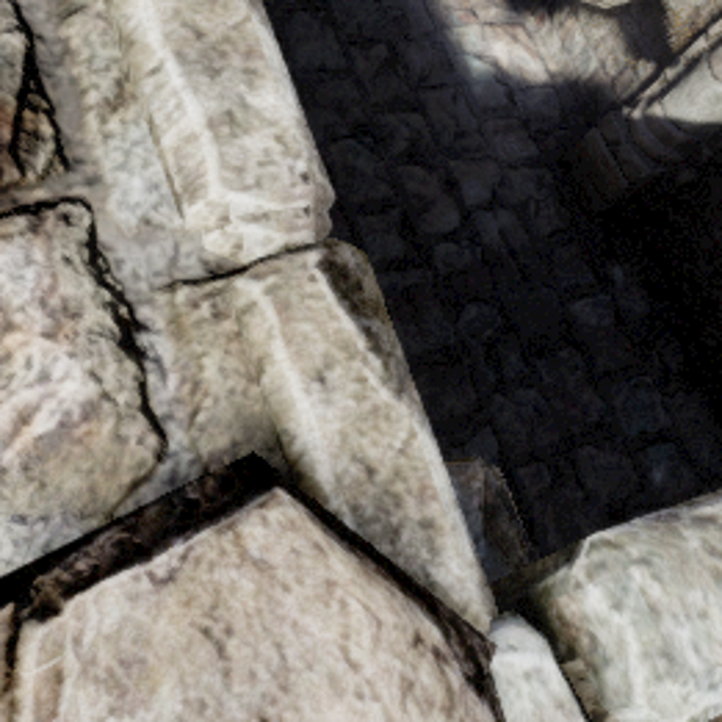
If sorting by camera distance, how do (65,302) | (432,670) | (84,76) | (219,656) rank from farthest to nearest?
(84,76), (65,302), (432,670), (219,656)

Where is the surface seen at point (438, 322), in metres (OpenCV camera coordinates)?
(0.90, -0.49, 10.18)

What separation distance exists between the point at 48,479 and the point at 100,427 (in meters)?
0.09

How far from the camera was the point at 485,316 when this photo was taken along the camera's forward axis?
412 inches

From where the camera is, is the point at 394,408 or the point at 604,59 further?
the point at 604,59

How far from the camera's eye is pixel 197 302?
121 centimetres

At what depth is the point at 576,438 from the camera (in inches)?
403

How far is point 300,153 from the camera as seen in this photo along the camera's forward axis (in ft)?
4.20

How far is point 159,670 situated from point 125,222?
60 centimetres

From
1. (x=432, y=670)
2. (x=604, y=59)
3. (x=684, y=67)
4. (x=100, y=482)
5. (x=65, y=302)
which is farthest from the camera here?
(x=604, y=59)

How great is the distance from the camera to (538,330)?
1068cm

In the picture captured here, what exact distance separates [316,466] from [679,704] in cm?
52

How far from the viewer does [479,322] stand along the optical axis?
10400 millimetres

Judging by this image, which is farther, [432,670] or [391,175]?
[391,175]

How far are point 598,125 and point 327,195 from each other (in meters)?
10.8

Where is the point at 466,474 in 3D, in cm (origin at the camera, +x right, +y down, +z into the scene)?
(19, 19, 159)

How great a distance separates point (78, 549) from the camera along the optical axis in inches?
39.1

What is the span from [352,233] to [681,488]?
16.0ft

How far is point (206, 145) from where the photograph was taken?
1230 millimetres

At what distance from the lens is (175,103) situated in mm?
1254

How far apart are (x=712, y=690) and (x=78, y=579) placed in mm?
770

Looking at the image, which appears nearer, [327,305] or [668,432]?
[327,305]

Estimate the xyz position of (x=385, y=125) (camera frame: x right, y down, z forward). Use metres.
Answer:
(0.33, -3.06, 11.13)
